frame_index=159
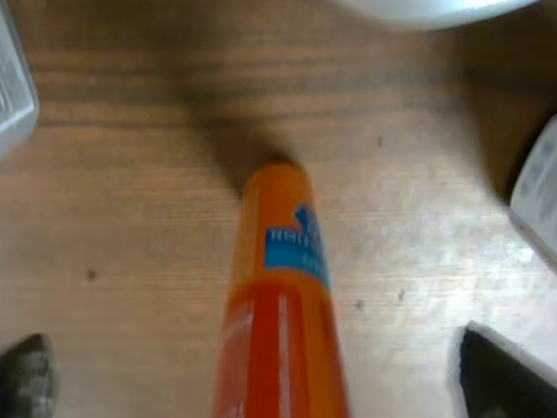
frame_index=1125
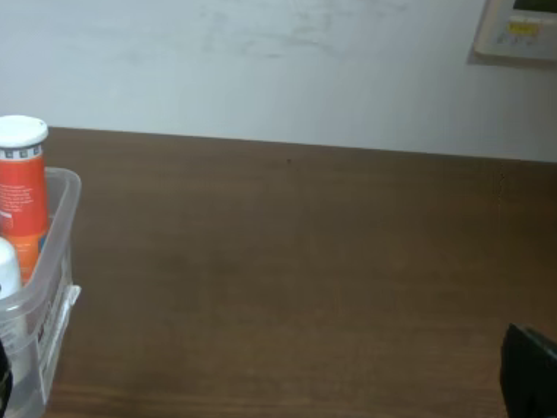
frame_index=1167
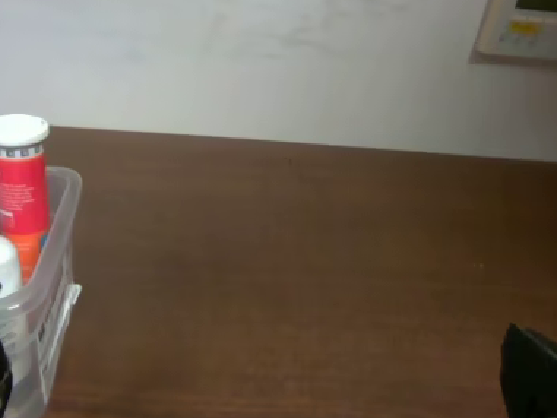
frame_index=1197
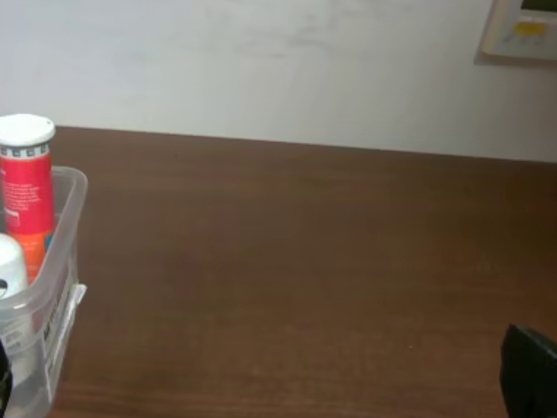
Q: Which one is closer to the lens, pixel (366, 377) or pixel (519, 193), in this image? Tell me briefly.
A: Pixel (366, 377), it seems.
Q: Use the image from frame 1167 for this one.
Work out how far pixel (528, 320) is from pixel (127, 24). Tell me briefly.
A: Roughly 0.502m in a straight line.
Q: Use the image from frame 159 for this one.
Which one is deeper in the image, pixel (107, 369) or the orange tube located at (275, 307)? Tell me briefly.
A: Pixel (107, 369) is farther.
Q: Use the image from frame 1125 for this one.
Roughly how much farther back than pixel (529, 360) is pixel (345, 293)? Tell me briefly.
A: Around 0.306m deeper.
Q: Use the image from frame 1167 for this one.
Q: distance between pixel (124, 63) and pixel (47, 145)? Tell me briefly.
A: It's about 0.136m.
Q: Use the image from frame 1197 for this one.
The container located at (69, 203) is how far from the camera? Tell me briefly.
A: The depth is 0.267m.
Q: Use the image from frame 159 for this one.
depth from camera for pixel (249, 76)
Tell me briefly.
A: That's 0.163m.
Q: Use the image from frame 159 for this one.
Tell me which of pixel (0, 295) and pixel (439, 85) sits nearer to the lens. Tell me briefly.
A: Pixel (439, 85) is closest.
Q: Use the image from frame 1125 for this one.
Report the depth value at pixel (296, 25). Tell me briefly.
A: Pixel (296, 25) sits about 0.558m away.
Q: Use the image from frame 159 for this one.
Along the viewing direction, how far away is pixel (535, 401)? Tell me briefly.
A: Pixel (535, 401) sits about 0.076m away.
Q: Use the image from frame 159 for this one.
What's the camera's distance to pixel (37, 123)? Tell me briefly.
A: Somewhere near 0.169m.
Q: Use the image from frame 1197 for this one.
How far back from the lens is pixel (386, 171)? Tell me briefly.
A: 0.599m, roughly.
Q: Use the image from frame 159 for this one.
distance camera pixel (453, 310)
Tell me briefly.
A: Around 0.209m.
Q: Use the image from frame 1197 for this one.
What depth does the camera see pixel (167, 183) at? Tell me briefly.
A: About 0.500m.
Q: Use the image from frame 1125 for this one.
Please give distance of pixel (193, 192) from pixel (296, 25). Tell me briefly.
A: Just about 0.237m.
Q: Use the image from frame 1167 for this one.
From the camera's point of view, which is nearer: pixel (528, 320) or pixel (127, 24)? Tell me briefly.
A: Pixel (528, 320) sits closer.
